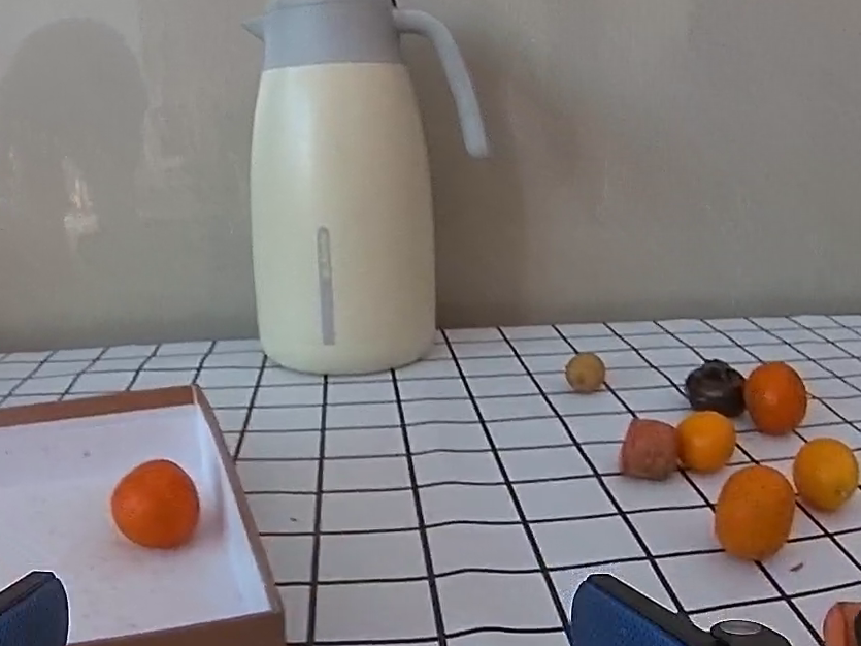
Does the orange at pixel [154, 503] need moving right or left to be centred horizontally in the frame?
right
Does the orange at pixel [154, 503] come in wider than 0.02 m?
yes
